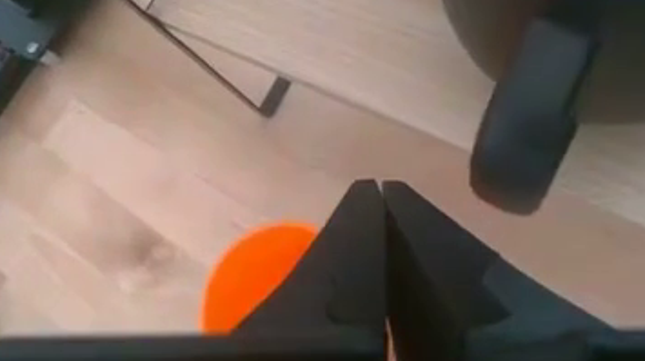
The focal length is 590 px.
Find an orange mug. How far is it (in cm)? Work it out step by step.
Location: (258, 273)
Endpoints: (200, 325), (292, 222)
Size in the image = sqrt((292 - 200)^2 + (325 - 222)^2) = 138 px
True size ≈ 6.9 cm
Depth = focal length * true size / size in the image = 590 * 6.9 / 138 = 29.5 cm
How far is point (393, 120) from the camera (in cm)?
24.2
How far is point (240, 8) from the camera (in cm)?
28.1
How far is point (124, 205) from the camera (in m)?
0.439
